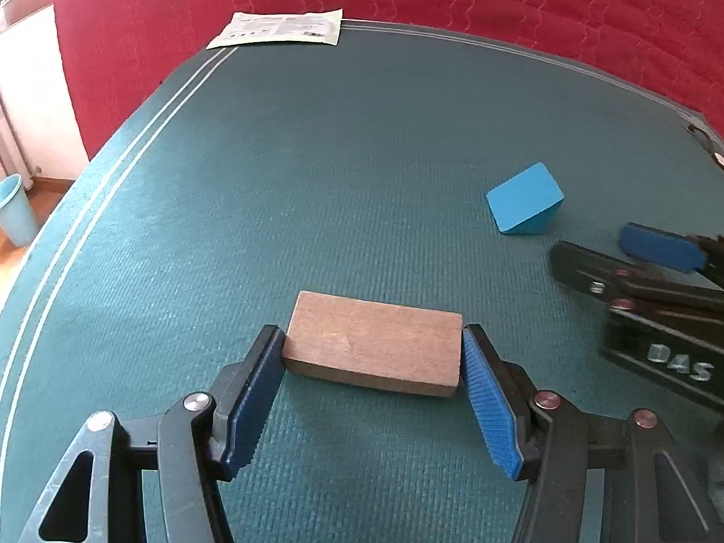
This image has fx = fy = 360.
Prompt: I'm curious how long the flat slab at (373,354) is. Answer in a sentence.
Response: At full length, the flat slab at (373,354) measures close to 5.9 centimetres.

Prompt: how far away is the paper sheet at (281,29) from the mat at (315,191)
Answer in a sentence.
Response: The distance of the mat at (315,191) from the paper sheet at (281,29) is about 27.2 centimetres.

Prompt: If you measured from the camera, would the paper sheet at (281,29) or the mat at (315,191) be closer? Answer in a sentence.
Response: Between the paper sheet at (281,29) and the mat at (315,191), the lens is nearest to the mat.

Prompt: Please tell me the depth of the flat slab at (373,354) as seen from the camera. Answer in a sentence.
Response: From the lens, the flat slab at (373,354) is about 11.1 centimetres away.

